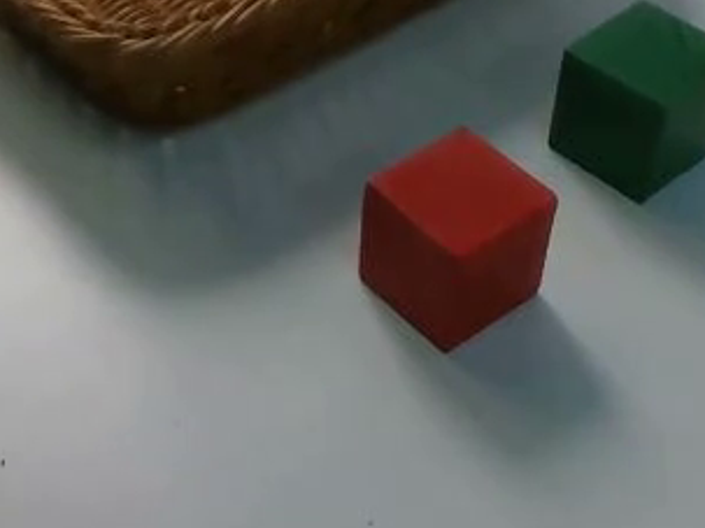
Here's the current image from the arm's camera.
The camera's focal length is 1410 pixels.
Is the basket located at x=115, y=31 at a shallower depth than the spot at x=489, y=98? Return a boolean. true
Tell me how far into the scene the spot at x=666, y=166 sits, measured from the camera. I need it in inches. Roughly 22.3 inches.
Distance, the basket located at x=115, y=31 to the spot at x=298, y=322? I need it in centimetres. Roughly 12.8 centimetres.
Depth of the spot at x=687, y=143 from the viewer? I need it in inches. Looks like 22.3 inches.
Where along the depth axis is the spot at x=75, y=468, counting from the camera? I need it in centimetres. 46.7 centimetres or so.
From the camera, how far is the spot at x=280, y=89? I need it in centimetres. Somewhere near 61.1 centimetres.
